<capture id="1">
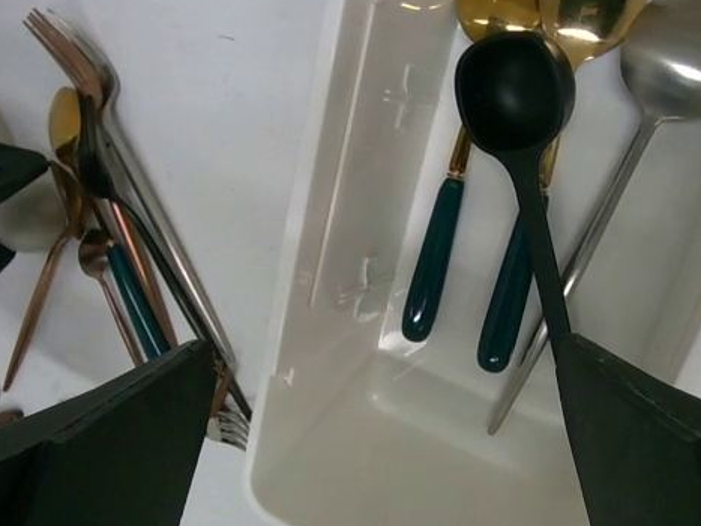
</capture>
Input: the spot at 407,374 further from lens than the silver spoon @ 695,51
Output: Yes.
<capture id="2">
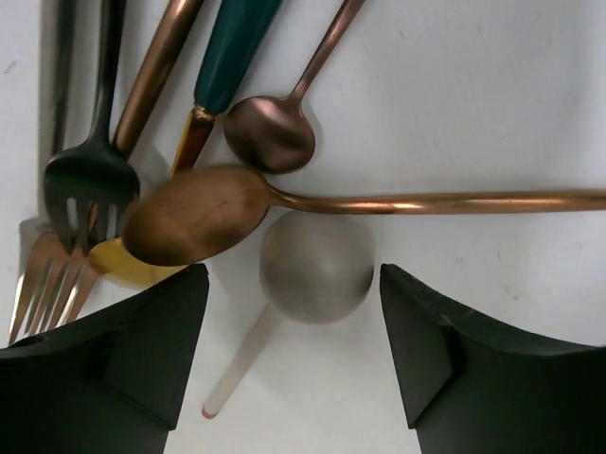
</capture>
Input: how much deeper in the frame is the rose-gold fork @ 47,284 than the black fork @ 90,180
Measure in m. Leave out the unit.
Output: 0.040
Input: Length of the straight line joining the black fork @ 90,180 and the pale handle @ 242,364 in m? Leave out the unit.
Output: 0.136
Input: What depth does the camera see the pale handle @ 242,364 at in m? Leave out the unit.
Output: 0.209
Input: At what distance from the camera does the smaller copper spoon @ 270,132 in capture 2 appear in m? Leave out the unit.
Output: 0.116
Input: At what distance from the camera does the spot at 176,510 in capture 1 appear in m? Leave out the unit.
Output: 0.127
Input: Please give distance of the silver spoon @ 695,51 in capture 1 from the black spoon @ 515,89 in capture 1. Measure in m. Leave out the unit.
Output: 0.066
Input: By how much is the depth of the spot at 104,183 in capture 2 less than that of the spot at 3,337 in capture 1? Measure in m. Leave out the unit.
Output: 0.349
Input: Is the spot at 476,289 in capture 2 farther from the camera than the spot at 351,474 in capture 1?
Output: No.
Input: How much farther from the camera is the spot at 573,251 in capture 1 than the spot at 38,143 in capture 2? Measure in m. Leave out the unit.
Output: 0.126
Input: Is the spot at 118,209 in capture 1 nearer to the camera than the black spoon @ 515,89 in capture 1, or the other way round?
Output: black spoon @ 515,89 in capture 1
